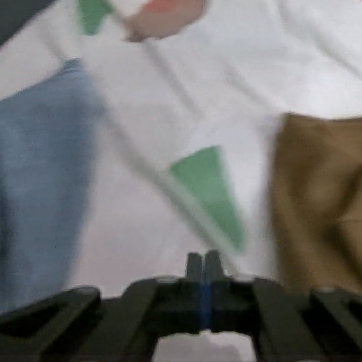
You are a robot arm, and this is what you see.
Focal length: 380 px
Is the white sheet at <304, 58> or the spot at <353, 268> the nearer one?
the spot at <353, 268>
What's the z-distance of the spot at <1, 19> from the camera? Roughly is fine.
28 cm
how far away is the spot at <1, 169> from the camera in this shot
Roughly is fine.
23 cm
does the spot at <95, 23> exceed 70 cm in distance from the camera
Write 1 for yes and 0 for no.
0
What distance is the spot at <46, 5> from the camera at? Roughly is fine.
31 cm
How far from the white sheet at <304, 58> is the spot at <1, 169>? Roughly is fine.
23 cm
